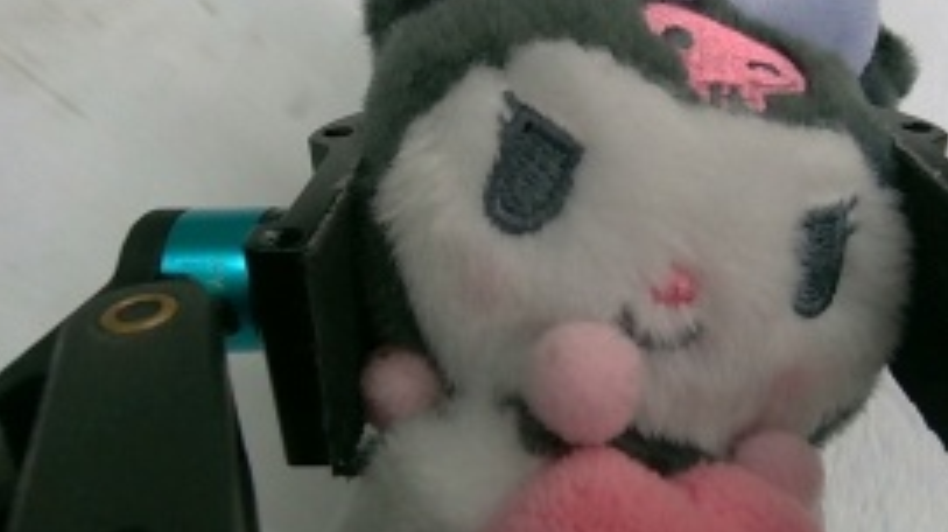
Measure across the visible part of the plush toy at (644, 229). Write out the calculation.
Actual size ~ 6.5 cm
Edge pixels: (357, 205), (908, 252)
Apparent size = sqrt((908 - 357)**2 + (252 - 205)**2) = 553 px
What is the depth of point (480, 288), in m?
0.076
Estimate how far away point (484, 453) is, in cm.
7.0
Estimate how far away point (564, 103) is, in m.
0.078
